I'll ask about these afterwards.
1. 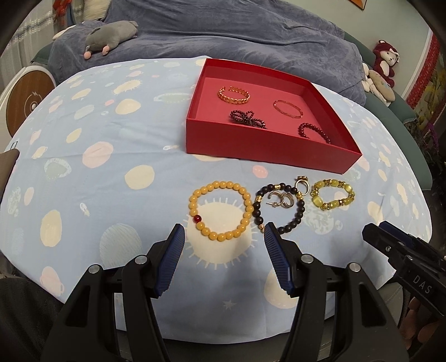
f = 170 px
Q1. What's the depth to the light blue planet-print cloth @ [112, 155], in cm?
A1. 18.1 cm

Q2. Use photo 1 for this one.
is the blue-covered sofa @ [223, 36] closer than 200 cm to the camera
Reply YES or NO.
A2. YES

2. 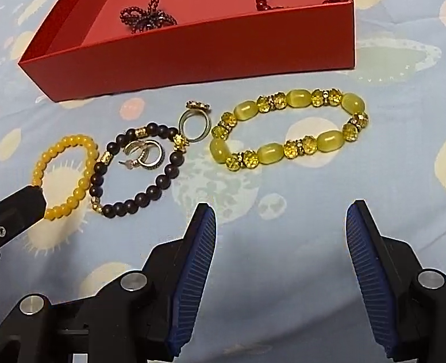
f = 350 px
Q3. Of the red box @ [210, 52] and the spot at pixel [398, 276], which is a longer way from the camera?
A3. the red box @ [210, 52]

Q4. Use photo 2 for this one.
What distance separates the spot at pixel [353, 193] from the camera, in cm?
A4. 16.3 cm

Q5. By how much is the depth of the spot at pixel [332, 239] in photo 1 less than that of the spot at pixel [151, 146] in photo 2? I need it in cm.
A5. 5.6 cm

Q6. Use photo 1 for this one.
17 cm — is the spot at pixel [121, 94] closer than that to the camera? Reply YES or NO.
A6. NO

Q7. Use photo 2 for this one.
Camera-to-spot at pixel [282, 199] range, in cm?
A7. 17.6 cm

